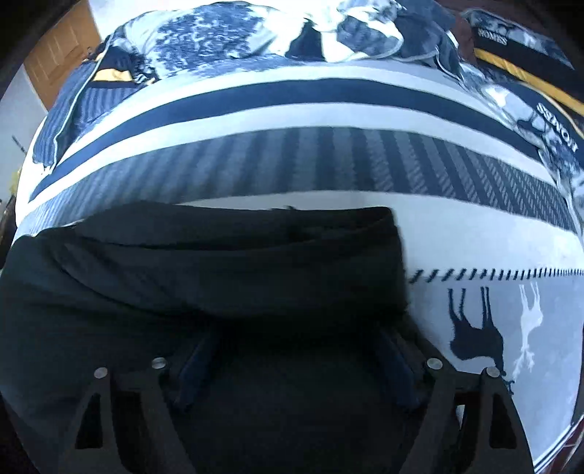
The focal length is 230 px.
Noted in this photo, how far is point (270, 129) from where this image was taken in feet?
0.721

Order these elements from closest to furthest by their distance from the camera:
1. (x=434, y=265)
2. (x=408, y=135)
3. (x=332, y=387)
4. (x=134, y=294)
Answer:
(x=332, y=387), (x=134, y=294), (x=434, y=265), (x=408, y=135)

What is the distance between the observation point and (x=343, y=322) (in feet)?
0.354

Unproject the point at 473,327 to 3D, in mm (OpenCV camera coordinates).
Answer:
(132, 53, 121)

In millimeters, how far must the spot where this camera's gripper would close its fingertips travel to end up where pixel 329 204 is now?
93

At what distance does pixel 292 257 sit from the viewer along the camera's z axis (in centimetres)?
10.3

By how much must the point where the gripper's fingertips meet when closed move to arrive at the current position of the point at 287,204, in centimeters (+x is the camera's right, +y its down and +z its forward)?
(-0.7, -7.8, 4.6)

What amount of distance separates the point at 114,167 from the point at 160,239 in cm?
25.9

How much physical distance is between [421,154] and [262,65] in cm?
36.9

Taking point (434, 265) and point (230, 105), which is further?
point (230, 105)

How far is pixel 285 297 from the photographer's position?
0.103m

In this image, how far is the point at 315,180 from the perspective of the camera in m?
0.183

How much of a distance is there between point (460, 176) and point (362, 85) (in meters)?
0.211

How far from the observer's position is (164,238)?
118 millimetres

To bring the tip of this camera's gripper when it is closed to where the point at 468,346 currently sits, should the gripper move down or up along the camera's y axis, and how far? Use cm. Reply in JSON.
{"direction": "down", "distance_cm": 2.9}

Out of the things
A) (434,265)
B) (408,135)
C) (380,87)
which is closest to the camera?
(434,265)

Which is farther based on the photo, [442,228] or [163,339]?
[442,228]

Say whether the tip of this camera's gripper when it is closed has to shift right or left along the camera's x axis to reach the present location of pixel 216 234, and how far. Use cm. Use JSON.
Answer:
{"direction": "left", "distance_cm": 4.4}

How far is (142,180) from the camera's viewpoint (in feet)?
0.697

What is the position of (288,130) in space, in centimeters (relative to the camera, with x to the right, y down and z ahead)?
(-0.7, -13.7, 21.7)

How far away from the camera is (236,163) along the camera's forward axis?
0.662ft

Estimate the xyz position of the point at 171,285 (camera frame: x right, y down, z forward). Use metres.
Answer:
(-0.070, 0.016, 0.112)

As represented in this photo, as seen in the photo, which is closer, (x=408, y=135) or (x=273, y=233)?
(x=273, y=233)

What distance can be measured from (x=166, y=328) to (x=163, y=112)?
0.379 m

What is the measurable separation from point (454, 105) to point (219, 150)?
15.17 inches

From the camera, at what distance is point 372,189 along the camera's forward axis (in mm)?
174

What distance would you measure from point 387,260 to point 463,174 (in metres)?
0.181
